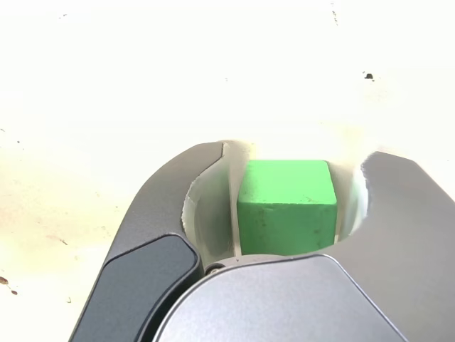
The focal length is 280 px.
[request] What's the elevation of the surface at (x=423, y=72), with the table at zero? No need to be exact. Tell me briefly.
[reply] Measured up from the table, the surface at (x=423, y=72) is at 0 millimetres.
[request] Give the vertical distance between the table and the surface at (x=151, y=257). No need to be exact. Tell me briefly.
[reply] Relative to the table, the height of the surface at (x=151, y=257) is 88 millimetres.
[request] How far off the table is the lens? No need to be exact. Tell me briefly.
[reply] The camera is 134 millimetres above the table.
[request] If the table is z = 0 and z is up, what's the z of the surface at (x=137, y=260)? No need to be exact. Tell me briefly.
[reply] Relative to the table, the height of the surface at (x=137, y=260) is 89 millimetres.
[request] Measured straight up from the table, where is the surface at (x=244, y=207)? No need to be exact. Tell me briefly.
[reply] Relative to the table, the height of the surface at (x=244, y=207) is 40 millimetres.
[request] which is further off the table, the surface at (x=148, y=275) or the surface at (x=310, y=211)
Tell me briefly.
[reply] Of the surface at (x=148, y=275) and the surface at (x=310, y=211), the surface at (x=148, y=275) is higher.
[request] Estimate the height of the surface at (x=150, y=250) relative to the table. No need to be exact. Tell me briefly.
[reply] Relative to the table, the height of the surface at (x=150, y=250) is 86 millimetres.
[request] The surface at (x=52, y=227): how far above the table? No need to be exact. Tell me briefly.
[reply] Relative to the table, the height of the surface at (x=52, y=227) is 0 millimetres.
